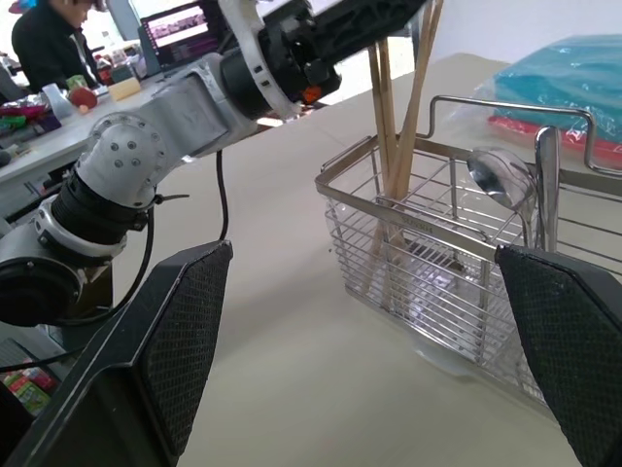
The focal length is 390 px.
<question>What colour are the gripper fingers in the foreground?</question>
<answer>Black</answer>
<question>How far away from the viewer does pixel [480, 164] sit in millimetres?</question>
<answer>about 211mm</answer>
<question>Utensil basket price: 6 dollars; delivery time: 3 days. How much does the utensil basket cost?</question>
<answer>The utensil basket costs 6 dollars.</answer>
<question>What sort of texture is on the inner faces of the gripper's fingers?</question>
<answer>A fine, grid-like textured surface</answer>
<question>Which of these is closer to the viewer: pixel [596, 105] or the point at [499, 181]?</question>
<answer>the point at [499, 181]</answer>
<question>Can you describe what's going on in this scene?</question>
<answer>A robot arm reaches across a pale tabletop toward a wire basket holding wooden chopsticks and shiny metal utensils. Two dark gripper fingers frame the view in the foreground. Behind them are a cluttered desk with a screen, a person in dark clothing, and some plastic-wrapped items.</answer>
